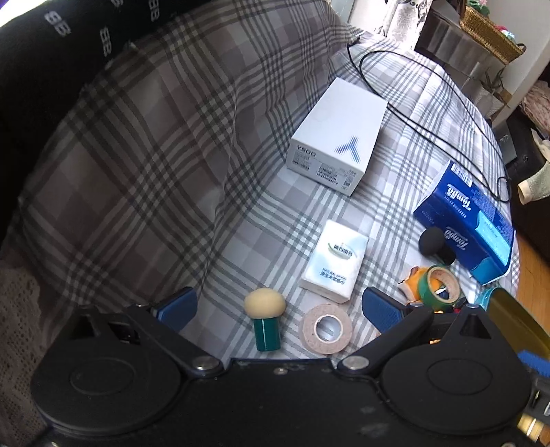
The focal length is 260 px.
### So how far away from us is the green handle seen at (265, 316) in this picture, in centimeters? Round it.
22 centimeters

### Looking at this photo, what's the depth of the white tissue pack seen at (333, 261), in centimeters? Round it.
25 centimeters

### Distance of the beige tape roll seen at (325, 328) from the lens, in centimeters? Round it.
23 centimeters

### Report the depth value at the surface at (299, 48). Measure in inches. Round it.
11 inches

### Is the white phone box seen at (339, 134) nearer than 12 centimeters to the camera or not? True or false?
false

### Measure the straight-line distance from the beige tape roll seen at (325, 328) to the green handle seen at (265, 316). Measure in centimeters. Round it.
6 centimeters

